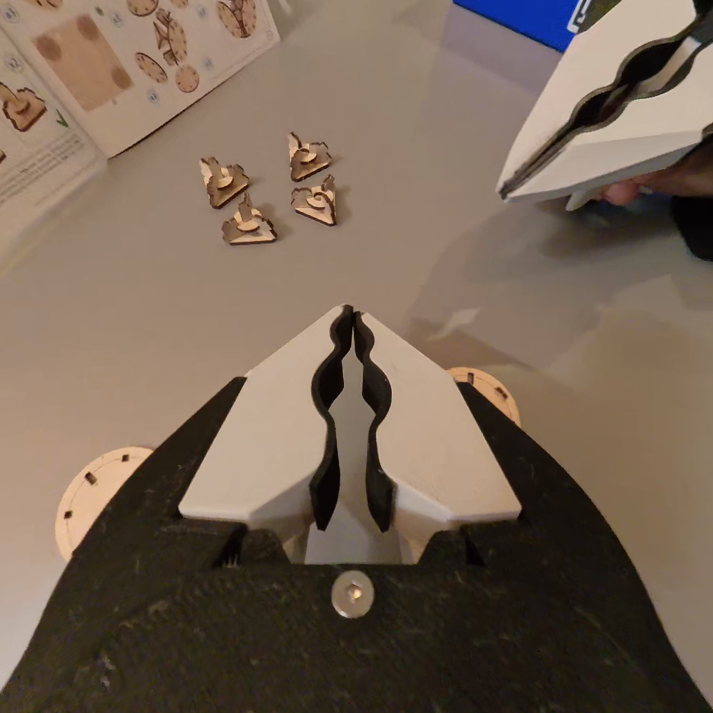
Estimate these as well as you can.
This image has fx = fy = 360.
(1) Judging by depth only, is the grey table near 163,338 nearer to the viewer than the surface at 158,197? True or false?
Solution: True
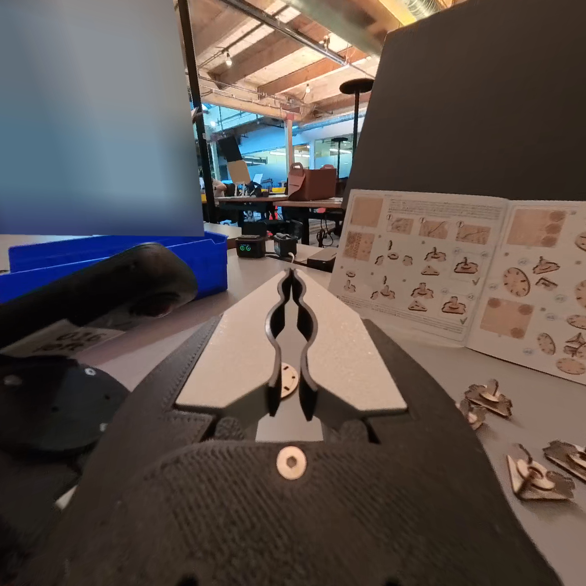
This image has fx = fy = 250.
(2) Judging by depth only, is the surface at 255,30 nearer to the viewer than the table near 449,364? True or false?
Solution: False
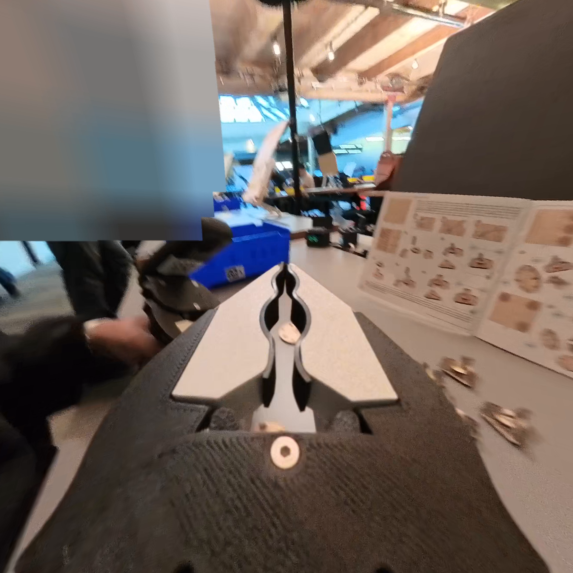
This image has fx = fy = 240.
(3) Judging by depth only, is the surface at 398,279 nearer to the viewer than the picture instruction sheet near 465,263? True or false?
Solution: False
